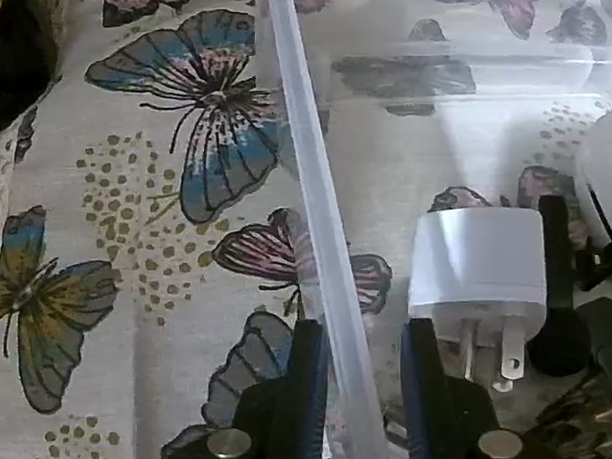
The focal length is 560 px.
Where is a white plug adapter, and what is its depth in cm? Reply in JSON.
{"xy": [476, 265], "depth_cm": 14.3}
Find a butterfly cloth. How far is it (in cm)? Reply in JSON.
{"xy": [150, 174], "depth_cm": 18.2}
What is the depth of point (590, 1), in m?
0.198
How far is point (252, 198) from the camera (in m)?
0.183
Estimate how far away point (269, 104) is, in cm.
20.4
